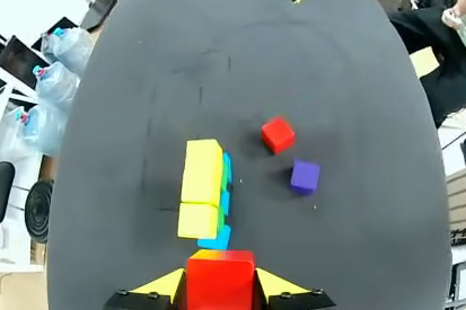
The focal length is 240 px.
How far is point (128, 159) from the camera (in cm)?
35.6
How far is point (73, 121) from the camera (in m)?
0.413
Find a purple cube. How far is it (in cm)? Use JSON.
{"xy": [304, 179], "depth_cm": 26.0}
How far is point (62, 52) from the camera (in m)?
1.194
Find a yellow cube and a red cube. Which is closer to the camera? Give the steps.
Yellow cube: pixel (196, 217), depth ≈ 21.6 cm
Red cube: pixel (279, 136), depth ≈ 27.9 cm
Depths: 21.6 < 27.9
Closer to the camera: yellow cube
